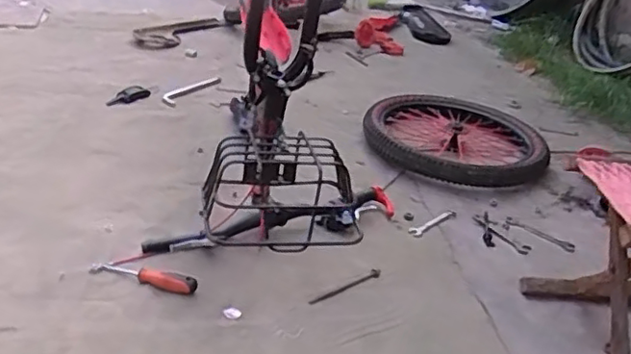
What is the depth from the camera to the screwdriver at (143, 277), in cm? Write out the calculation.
Edge pixels: (95, 265), (196, 289)
True size across the view ~ 18.4 cm
Size in pixels = sqrt((196 - 95)**2 + (289 - 265)**2) = 104 px
Focal length ~ 620 px
Depth = focal length * true size / size in pixels = 620 * 18.4 / 104 = 109.7 cm
